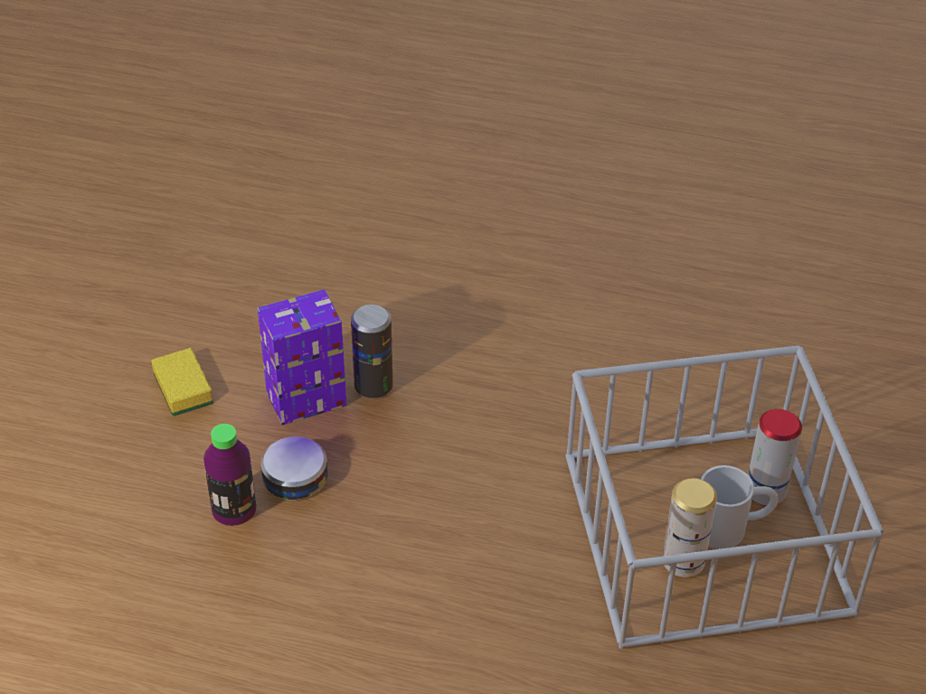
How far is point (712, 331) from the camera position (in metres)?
2.337

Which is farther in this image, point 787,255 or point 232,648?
point 787,255

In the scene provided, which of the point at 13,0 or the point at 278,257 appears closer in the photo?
the point at 278,257

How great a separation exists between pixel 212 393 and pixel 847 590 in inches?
34.09

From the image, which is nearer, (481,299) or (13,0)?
(481,299)

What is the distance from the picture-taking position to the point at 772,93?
2.735 metres

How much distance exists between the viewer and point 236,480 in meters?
2.022

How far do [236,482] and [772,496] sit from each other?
664 mm

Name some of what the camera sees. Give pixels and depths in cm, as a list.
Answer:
- mug (734, 504): 200.4 cm
- can (690, 523): 195.2 cm

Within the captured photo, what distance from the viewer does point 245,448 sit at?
202.8 centimetres

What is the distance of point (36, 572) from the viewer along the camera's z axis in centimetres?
202.6

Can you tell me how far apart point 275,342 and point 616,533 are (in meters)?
0.495

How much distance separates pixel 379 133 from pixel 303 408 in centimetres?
62.8

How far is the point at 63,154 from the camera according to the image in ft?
8.543

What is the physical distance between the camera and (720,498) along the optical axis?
6.853 feet

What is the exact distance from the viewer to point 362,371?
2.200 m

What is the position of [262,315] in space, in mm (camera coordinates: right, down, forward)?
(-258, -40, 2118)

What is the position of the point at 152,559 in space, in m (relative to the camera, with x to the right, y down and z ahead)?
(-0.385, 0.264, 2.041)
